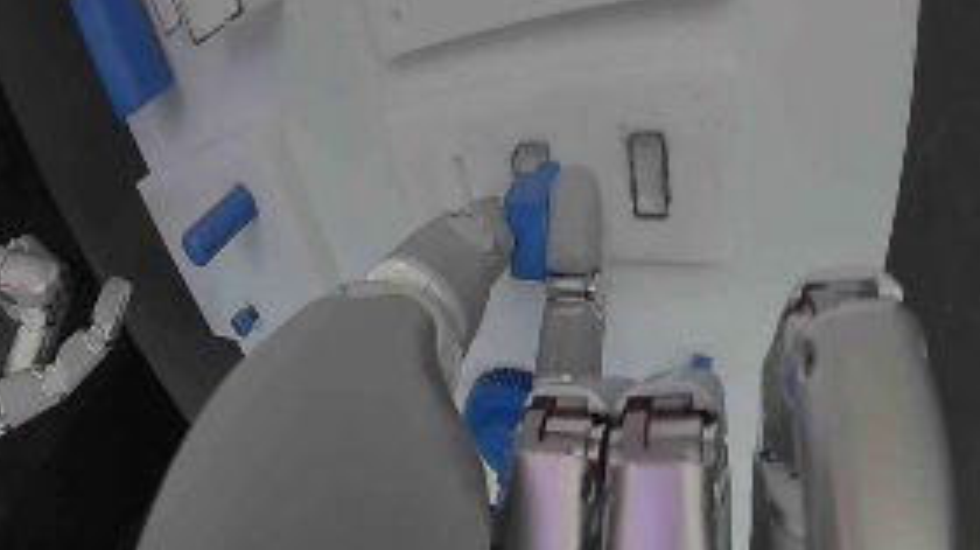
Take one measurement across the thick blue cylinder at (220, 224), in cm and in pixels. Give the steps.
Actual size: about 3.6 cm
Opposite edges: (189, 256), (251, 194)
Apparent size = sqrt((251 - 189)^2 + (256 - 194)^2) = 88 px
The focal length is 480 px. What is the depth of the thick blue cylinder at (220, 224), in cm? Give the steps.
Depth = focal length * actual size / apparent size = 480 * 3.6 / 88 = 19.6 cm
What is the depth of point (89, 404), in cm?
83.7
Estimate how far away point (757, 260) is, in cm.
13.7
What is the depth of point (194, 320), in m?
0.336
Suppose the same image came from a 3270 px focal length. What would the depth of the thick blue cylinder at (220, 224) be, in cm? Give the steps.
Depth = focal length * actual size / apparent size = 3270 * 3.6 / 88 = 133.8 cm
